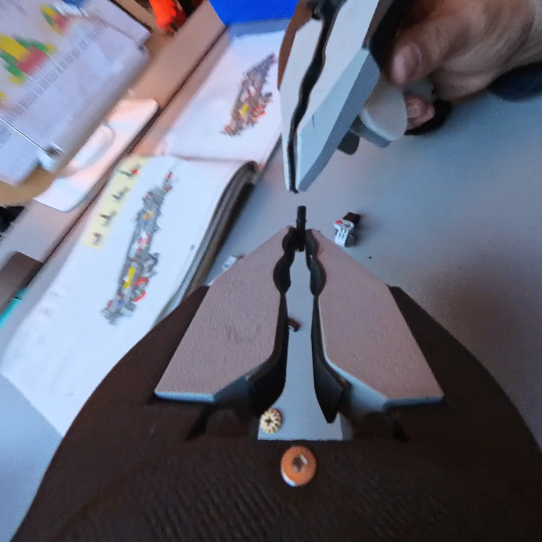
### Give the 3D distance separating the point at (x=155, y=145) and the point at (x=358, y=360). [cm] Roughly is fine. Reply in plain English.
It's about 44 centimetres.

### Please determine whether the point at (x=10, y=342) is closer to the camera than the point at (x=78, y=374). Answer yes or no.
No.

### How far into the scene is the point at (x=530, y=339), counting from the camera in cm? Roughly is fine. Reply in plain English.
It's 14 centimetres away.

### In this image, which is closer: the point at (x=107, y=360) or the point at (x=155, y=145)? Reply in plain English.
The point at (x=107, y=360) is closer to the camera.

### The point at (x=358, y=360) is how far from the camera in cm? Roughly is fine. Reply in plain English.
Its depth is about 7 centimetres.

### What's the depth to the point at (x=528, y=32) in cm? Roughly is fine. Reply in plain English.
Maybe 16 centimetres.

